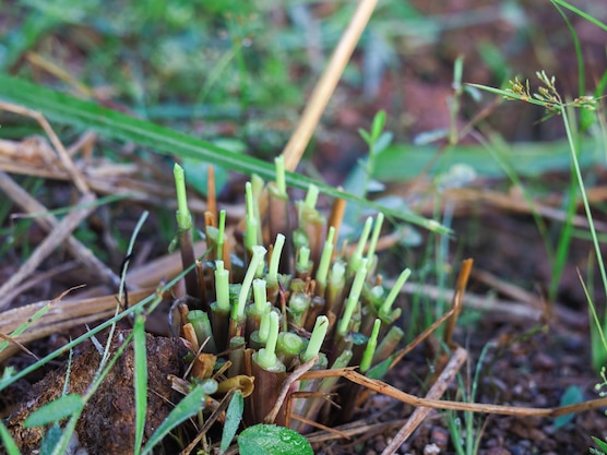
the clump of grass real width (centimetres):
14
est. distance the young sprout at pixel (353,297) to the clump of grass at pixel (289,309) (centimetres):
4
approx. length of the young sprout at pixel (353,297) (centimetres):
5
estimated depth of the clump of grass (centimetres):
65
